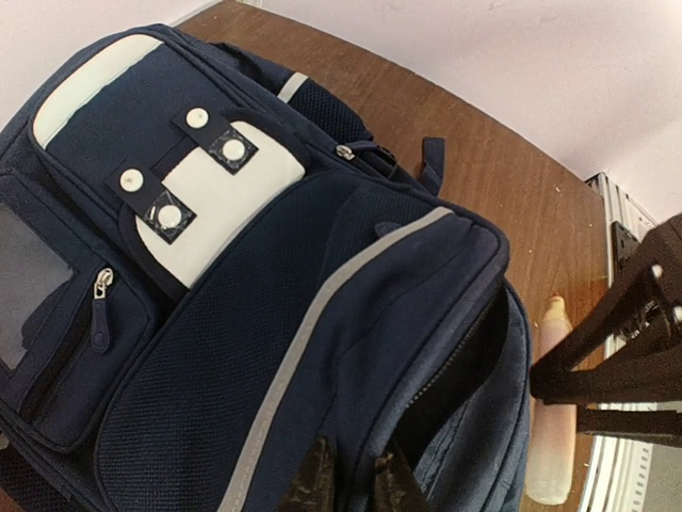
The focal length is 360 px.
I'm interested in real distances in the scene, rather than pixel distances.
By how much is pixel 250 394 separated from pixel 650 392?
6.50 inches

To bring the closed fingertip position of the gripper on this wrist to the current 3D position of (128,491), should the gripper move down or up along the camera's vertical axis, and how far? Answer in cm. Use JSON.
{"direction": "down", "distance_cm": 5.9}

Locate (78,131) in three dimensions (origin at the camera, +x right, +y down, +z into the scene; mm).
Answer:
(-174, -86, 173)

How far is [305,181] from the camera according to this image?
0.722 ft

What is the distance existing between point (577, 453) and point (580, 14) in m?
0.545

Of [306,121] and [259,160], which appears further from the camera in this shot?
[306,121]

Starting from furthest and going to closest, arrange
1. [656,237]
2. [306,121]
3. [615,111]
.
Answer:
[615,111] > [306,121] > [656,237]

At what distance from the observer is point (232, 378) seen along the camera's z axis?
166mm

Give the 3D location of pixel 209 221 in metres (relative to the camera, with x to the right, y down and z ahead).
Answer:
(-0.081, -0.026, 0.196)

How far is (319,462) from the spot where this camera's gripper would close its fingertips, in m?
0.019

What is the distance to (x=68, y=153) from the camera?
170 mm

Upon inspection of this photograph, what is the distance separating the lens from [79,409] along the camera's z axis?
15.3 cm

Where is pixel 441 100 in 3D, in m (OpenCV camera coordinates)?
(0.128, -0.232, 0.456)

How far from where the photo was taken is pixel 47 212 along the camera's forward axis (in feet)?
0.553

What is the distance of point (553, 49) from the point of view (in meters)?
0.398

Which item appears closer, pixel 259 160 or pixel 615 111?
pixel 259 160

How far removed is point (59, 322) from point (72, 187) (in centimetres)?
8.1

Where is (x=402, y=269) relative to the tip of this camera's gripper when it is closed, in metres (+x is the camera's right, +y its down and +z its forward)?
(0.017, -0.052, 0.031)

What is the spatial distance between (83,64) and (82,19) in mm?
216

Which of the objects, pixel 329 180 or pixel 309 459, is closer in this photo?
pixel 309 459

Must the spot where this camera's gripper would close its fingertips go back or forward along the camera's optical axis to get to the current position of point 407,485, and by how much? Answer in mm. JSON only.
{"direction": "back", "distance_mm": 26}

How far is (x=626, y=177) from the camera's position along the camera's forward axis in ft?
1.632

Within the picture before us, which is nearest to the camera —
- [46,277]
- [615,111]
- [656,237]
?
[656,237]

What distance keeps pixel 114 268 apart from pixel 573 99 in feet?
2.010

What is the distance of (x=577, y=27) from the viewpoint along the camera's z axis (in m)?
0.353

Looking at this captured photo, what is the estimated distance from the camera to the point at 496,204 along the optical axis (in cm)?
39.3

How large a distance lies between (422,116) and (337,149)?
0.760 ft
